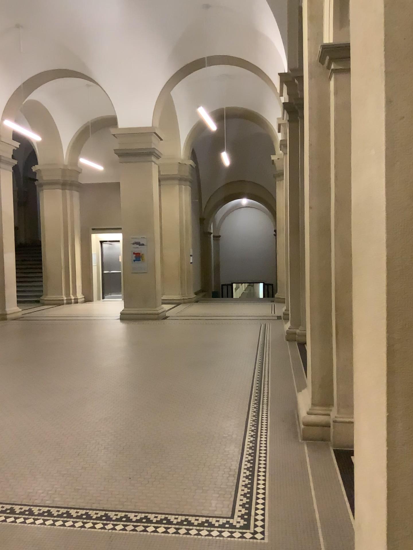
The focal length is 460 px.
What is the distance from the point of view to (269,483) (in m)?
3.10

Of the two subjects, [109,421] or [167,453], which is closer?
[167,453]

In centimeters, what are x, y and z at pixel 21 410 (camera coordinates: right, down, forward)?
(-183, 140, 453)

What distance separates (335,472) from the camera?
3.19m

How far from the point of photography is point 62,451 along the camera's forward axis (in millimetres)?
3648

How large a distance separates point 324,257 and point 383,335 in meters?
2.47

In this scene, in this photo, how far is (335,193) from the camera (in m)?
3.63

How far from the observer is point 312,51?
3871 mm

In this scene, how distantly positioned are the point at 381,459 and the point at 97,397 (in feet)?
13.3

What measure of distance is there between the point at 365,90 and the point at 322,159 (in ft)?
7.71

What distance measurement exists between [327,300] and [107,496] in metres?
2.19

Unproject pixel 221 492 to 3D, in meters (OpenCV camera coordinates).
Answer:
(0.10, 1.47, 3.00)

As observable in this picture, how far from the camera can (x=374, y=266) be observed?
1.39 meters

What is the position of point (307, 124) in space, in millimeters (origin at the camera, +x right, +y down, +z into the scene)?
(874, -1239, 3912)

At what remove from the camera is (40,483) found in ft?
10.3

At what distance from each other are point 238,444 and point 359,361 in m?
2.54

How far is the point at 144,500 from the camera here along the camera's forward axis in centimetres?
291

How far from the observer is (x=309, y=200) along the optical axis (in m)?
3.91

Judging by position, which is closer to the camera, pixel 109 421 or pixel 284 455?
pixel 284 455

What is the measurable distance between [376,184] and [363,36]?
572 mm
